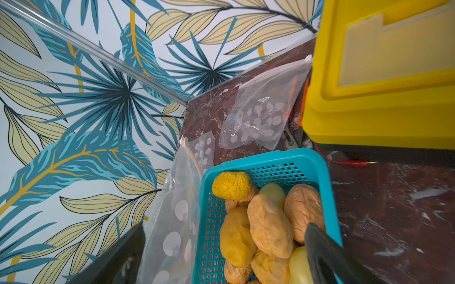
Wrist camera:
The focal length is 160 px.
To get to the basket at (289, 168), does the yellow toolbox at (381, 97) need to travel up or down in the frame?
down
Can you tell me which way the gripper should slide sideways to line up with the yellow toolbox at (381, 97)?
right
Does the yellow-orange potato at (304, 211) have to move left or right to be centred horizontally in the picture?
left
The basket at (289, 168) is the destination. Which way should the yellow toolbox at (381, 97) be pushed: left or right?
left
To reach the yellow-orange potato at (304, 211), which is stationary, would the yellow toolbox at (381, 97) move closer to the camera or farther from the camera?
farther
In the displayed image, does the basket at (289, 168) lie down or up relative to the yellow-orange potato at (304, 211)?
up
